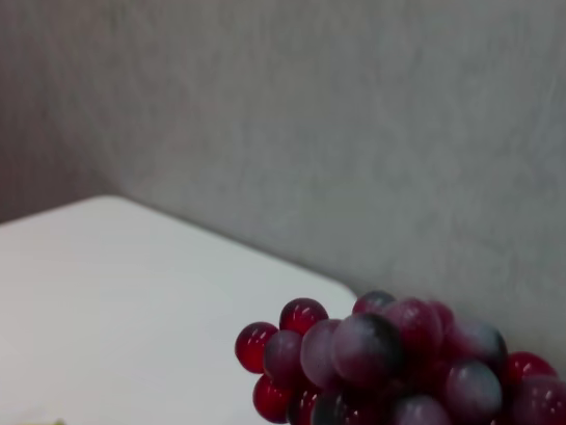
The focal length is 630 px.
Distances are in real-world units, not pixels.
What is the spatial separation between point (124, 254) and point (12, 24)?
420mm

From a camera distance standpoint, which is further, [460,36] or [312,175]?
[312,175]

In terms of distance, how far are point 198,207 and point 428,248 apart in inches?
12.45

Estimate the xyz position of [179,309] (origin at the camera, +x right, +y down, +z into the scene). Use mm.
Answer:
(-101, 94, 616)

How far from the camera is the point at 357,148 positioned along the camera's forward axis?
2.030 ft

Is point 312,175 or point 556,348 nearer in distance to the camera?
point 556,348

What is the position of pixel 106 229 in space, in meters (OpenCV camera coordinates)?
(-0.217, 0.021, 0.786)

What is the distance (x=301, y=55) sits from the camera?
0.628 meters

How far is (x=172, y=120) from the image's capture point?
2.529ft

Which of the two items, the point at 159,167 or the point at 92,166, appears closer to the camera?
the point at 159,167

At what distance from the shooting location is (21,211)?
1.088 m

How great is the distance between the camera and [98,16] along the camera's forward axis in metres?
0.794

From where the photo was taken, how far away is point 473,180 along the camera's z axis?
55.1cm

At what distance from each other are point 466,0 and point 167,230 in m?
0.450

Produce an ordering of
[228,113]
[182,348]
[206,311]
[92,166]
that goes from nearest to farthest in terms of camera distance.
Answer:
[182,348] < [206,311] < [228,113] < [92,166]

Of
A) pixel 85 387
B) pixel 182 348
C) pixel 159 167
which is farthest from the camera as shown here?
pixel 159 167

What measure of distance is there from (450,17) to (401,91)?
7.8 cm

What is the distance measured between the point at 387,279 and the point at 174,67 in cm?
34.7

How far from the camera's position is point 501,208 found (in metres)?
0.541

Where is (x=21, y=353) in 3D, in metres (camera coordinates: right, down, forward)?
(-0.217, 0.117, 0.534)

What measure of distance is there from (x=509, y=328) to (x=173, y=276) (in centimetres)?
34.3

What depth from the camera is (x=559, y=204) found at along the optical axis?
50.8cm

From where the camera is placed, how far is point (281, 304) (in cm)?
63.1
